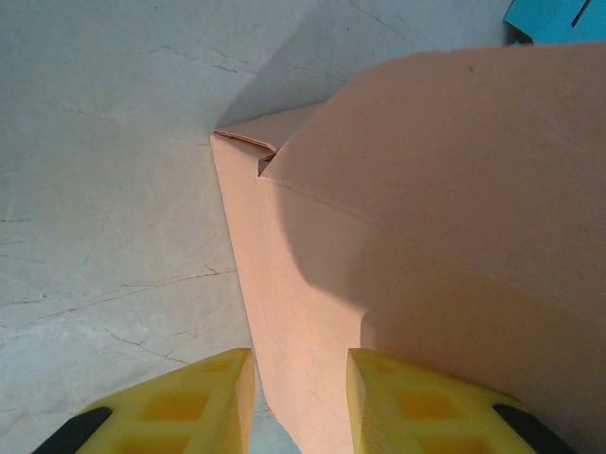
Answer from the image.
If I'm looking through this camera, how far away is the surface at (401, 47) in cm?
18.9
Say the depth of the surface at (226, 104). I need it in cm.
13.5
Kindly provide the distance between the surface at (401, 47) and the surface at (288, 299). I need it in cm.
14.7
So how far is the surface at (226, 104) from the surface at (490, 238) in cm?
10.6
Which is the more faraway one, the surface at (177, 84) or the surface at (490, 238)?
surface at (177, 84)
Range to the surface at (450, 288) in cm?
6.2
What's the range from the camera to the surface at (112, 282) in cm?
12.8
